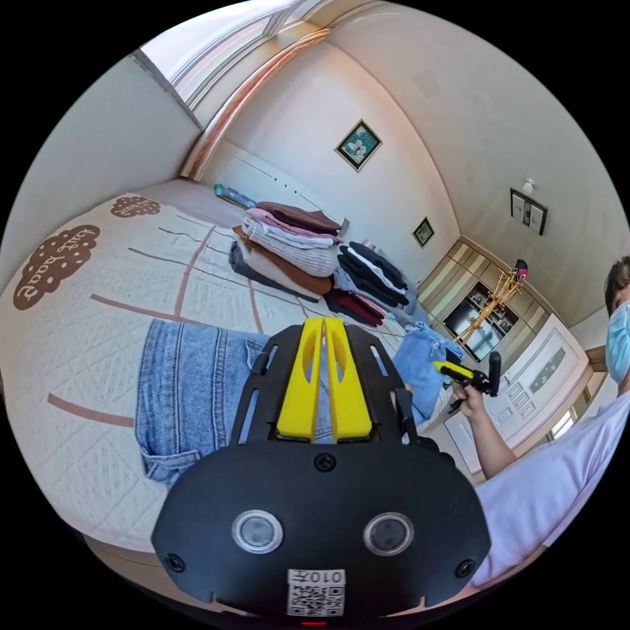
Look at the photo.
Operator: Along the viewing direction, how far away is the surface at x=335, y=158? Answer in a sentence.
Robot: I'd estimate 211.3 centimetres.
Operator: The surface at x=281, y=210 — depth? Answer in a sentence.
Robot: Its depth is about 58.0 centimetres.
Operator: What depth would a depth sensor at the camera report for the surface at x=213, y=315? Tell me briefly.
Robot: About 43.4 centimetres from the camera.
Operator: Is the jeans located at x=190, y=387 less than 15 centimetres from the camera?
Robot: no
